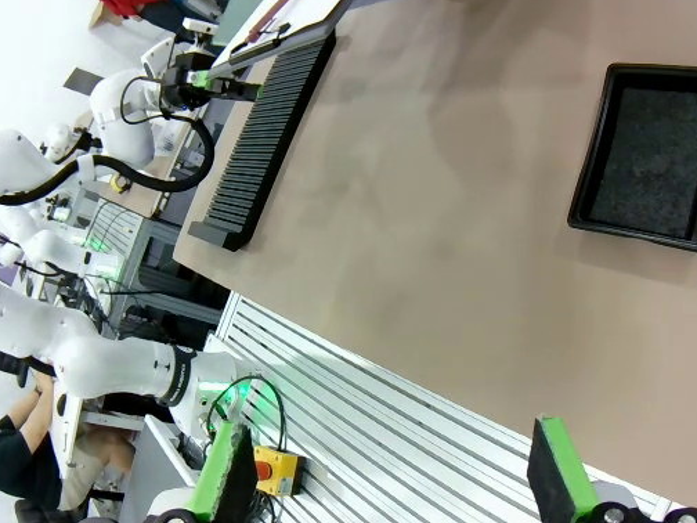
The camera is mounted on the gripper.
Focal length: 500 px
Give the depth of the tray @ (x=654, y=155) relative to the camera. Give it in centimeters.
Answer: 40.3
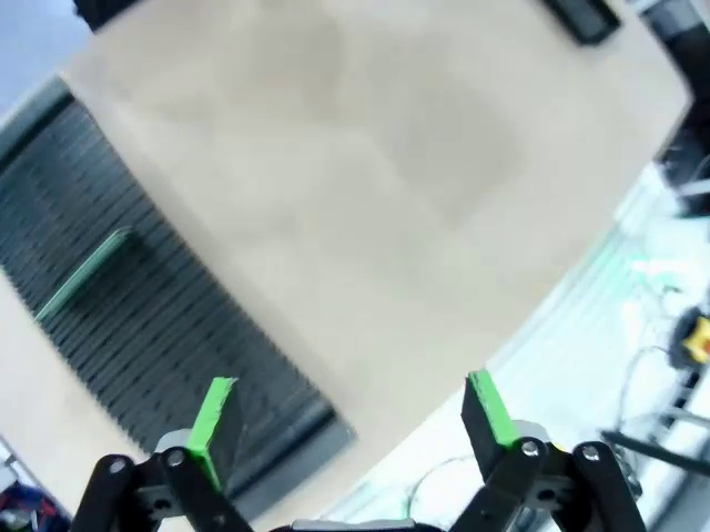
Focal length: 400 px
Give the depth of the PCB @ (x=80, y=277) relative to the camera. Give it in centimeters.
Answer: 32.1
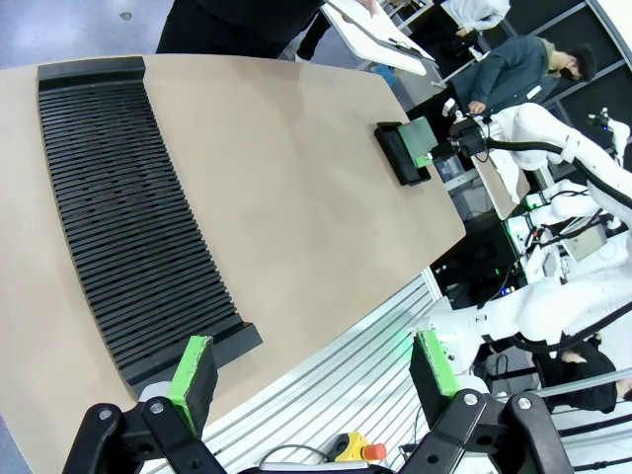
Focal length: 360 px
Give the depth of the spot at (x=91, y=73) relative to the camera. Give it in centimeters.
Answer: 41.1
